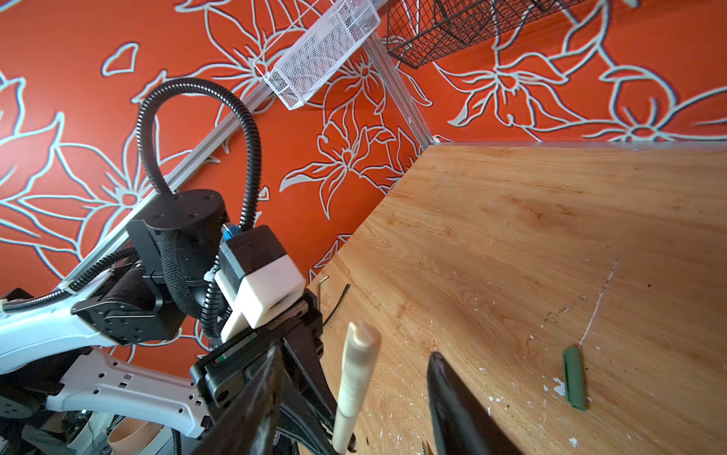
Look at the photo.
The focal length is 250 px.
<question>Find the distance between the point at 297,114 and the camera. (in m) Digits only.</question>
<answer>0.680</answer>
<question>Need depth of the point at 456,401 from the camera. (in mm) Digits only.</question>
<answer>69</answer>
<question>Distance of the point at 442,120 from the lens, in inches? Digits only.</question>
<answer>29.5</answer>
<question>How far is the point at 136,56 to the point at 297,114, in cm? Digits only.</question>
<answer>33.8</answer>
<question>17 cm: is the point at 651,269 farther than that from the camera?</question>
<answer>Yes.</answer>
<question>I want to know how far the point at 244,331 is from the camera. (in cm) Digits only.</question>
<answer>19.1</answer>
